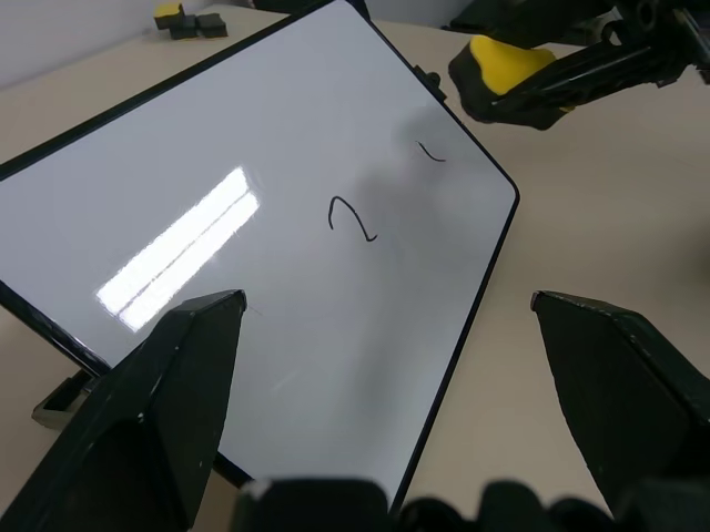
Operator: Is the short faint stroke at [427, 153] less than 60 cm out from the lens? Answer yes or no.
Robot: Yes
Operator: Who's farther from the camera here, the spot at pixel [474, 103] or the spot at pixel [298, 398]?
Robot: spot at pixel [474, 103]
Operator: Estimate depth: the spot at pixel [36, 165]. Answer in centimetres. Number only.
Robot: 13.9
